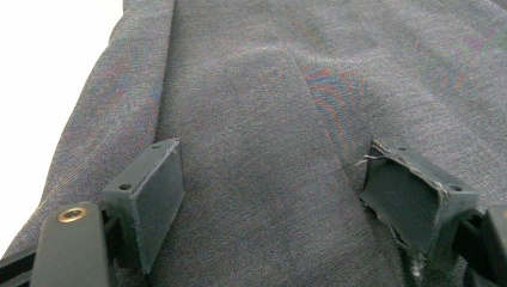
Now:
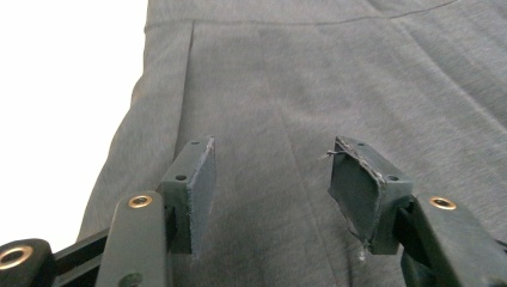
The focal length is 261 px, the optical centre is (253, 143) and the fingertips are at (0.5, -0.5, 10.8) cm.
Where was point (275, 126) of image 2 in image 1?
[288, 67]
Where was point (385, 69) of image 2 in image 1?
[416, 3]
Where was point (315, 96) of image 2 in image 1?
[333, 36]
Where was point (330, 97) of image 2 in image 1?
[352, 36]
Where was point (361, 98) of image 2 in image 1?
[390, 35]
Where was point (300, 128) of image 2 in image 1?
[319, 69]
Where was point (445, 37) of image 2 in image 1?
out of view
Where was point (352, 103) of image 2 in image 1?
[379, 41]
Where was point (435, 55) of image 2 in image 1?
out of view
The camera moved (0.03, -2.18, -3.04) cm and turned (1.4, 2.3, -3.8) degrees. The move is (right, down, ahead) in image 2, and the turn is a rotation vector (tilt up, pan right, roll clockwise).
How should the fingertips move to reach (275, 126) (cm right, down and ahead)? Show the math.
Same point in image 1: (288, 67)
Lens distortion: small
With the camera's turn undone = (288, 67) rotated by (-1.4, -2.3, 3.8) degrees = (282, 76)
Shift in y = 76 − 126 = -50 px
Pixels from centre = 76 − 143 = -67 px
Depth = (focal length × move down − pixels from centre × move ahead) / shift = (261 × (-2.18) − (-67) × (-3.04)) / (-50) = (-568.98 − 203.68) / (-50) = -772.66 / (-50) = 15.5 cm
Right of the camera = (x − centre x) × depth / focal length = (275 − 253) × 15.5 / 261 = 1.3 cm
Down from the camera = (y − centre y) × depth / focal length = (126 − 143) × 15.5 / 261 = -1.0 cm
From the fingertips = (right, down, depth) − fingertips = (1.3, -1.0, 15.5) − (0.5, -0.5, 10.8) = (0.8, -0.5, 4.7) cm
Between the fingers? no
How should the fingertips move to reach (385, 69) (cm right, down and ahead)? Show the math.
Same point in image 1: (416, 3)
Lens distortion: small
With the camera's turn undone = (416, 3) rotated by (-1.4, -2.3, 3.8) degrees = (408, 25)
Shift in y = 25 − 69 = -44 px
Pixels from centre = 25 − 143 = -118 px
Depth = (focal length × move down − pixels from centre × move ahead) / shift = (261 × (-2.18) − (-118) × (-3.04)) / (-44) = (-568.98 − 358.72) / (-44) = -927.7 / (-44) = 21.1 cm
Right of the camera = (x − centre x) × depth / focal length = (385 − 253) × 21.1 / 261 = 10.7 cm
Down from the camera = (y − centre y) × depth / focal length = (69 − 143) × 21.1 / 261 = -6.0 cm
From the fingertips = (right, down, depth) − fingertips = (10.7, -6.0, 21.1) − (0.5, -0.5, 10.8) = (10.2, -5.5, 10.3) cm
Between the fingers? no
